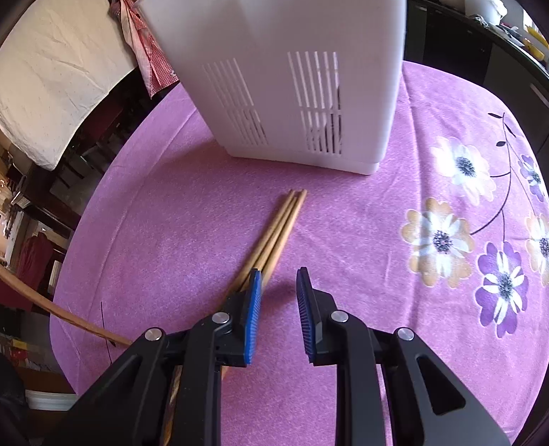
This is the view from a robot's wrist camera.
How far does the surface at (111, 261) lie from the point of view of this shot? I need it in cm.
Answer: Close to 17.7 cm.
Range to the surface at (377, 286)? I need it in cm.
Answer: Maybe 11.8 cm.
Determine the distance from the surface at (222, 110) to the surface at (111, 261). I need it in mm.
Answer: I get 180 mm.
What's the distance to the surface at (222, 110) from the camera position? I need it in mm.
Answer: 136 mm, roughly.
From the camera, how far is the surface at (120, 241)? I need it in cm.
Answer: Roughly 18.5 cm from the viewpoint.
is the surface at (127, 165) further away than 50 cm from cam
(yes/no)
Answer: no
